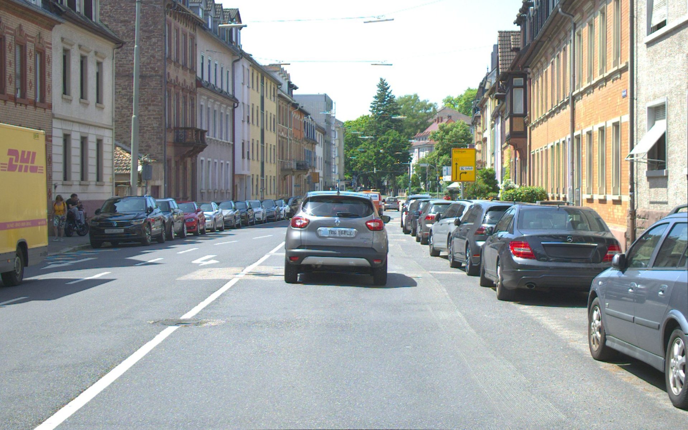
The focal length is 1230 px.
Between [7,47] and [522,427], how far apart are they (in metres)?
34.0

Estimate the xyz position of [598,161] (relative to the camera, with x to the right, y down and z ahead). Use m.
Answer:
(7.72, -1.47, 36.88)

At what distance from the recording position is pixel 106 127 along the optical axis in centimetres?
5085

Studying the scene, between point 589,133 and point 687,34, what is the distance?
14362mm

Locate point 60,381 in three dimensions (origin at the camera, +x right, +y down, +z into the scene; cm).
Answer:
(-229, 138, 1000)

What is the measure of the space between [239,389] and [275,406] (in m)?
0.81

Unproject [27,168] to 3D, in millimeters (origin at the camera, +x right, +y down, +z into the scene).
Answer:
(-5232, -701, 20444)

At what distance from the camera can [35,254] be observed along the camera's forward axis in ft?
69.3

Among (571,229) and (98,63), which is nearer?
(571,229)

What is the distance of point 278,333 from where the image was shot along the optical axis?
13.3m

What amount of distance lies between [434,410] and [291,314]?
254 inches

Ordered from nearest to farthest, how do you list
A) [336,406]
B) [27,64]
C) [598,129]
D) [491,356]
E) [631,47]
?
[336,406], [491,356], [631,47], [598,129], [27,64]

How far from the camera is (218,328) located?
13.6 metres

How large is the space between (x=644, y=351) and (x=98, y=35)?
4223 cm

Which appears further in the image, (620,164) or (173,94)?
(173,94)

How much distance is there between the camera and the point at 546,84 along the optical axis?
5675 centimetres

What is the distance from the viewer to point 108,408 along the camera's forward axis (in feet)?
28.6

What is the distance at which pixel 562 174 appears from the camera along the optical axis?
1913 inches

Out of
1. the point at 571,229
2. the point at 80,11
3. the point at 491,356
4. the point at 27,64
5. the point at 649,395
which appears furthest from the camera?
the point at 80,11

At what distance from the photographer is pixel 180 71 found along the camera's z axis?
6543 cm

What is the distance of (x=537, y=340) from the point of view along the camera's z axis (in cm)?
1288

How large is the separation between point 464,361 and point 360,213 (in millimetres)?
8770

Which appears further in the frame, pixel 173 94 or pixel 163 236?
pixel 173 94
